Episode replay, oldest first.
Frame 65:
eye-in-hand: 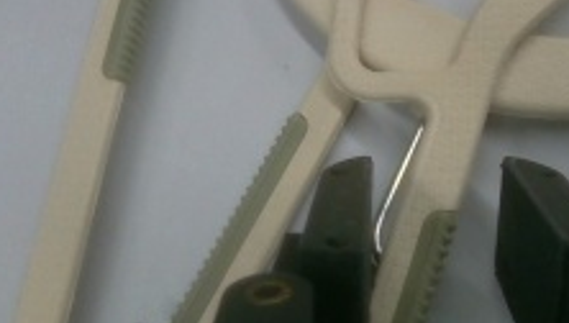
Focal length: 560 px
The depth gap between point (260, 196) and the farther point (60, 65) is 2.7 centimeters.
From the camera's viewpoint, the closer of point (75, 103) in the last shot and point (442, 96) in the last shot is point (442, 96) in the last shot.
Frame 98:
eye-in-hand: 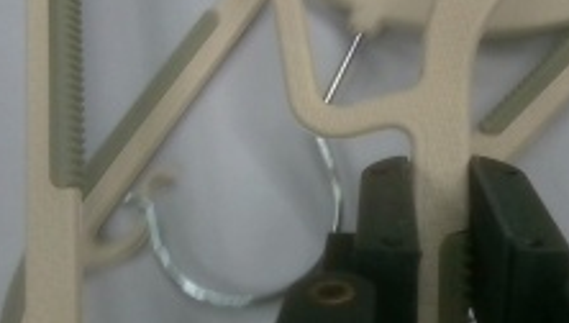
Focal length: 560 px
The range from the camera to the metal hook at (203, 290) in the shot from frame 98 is 14.5 centimeters.
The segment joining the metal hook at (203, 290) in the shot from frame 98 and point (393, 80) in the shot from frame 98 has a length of 7.3 centimeters.
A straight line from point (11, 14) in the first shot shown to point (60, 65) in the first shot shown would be 2.3 centimeters long.
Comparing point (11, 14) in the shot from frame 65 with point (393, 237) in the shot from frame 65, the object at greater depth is point (11, 14) in the shot from frame 65.
